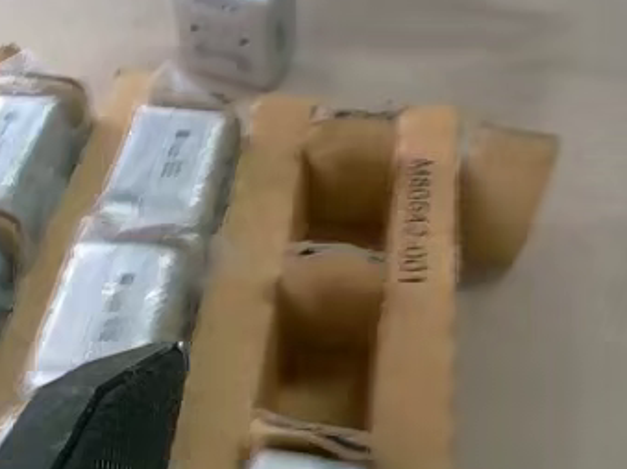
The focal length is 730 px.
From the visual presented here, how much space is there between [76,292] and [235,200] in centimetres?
4.9

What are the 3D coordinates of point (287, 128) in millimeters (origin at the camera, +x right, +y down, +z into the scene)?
(-7, -29, 208)

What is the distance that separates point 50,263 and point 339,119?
0.279 feet

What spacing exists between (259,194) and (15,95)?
0.072m

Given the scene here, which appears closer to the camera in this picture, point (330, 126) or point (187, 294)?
point (187, 294)

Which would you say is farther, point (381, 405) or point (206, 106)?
point (206, 106)

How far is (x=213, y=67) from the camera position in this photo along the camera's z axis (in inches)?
11.07

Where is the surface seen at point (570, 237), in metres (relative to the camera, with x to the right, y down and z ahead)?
(0.079, 0.001, 0.218)

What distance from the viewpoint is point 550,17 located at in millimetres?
295

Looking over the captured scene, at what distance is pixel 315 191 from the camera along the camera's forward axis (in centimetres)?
21.2

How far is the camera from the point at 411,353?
15.9 centimetres

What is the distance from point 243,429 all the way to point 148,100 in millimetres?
97

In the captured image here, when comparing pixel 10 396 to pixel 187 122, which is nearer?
pixel 10 396

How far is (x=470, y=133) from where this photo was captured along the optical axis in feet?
0.664

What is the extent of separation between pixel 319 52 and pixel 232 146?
3.98 inches

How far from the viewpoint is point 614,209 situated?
22.6cm

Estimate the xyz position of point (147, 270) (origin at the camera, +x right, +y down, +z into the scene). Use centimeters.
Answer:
(-3.6, 0.8, 16.3)

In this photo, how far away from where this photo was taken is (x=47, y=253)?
183mm

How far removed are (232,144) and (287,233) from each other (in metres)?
0.029

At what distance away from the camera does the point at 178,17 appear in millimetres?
273

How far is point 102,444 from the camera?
73 millimetres
